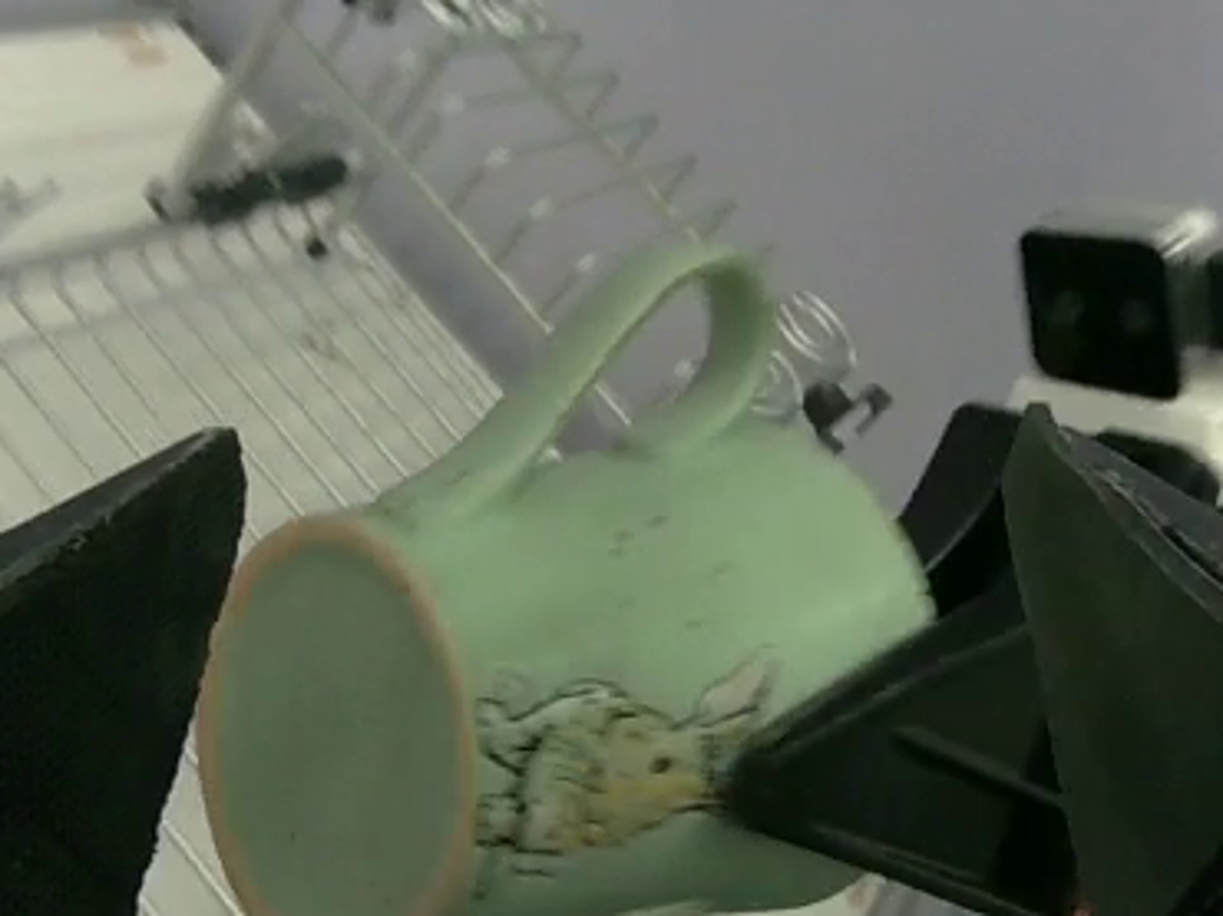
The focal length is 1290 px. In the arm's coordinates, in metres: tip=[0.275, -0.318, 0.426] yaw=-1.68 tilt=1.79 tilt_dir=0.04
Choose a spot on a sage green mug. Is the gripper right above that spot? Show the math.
Sage green mug: at (487, 686)
Spot straight below the gripper: below the picture
Error right in the picture ≈ 0.011 m
Error up in the picture ≈ 0.020 m
Picture right, in the arm's axes = (cos(yaw), sin(yaw)) = (cos(-1.68), sin(-1.68)) = (-0.109, -0.994)
Picture up, in the arm's axes = (-sin(yaw), cos(yaw)) = (0.994, -0.109)
Move = error right × picture right + error up × picture up = 0.011 × (-0.109, -0.994) + 0.020 × (0.994, -0.109) = (0.019, -0.013) m
Goal = tip + move = (0.275, -0.318) + (0.019, -0.013) = (0.294, -0.331) m
Length of the move = √(0.019² + (-0.013)²) = 0.023 m
Lined up (within 0.02 m)? 0.023 ≥ 0.02, so no
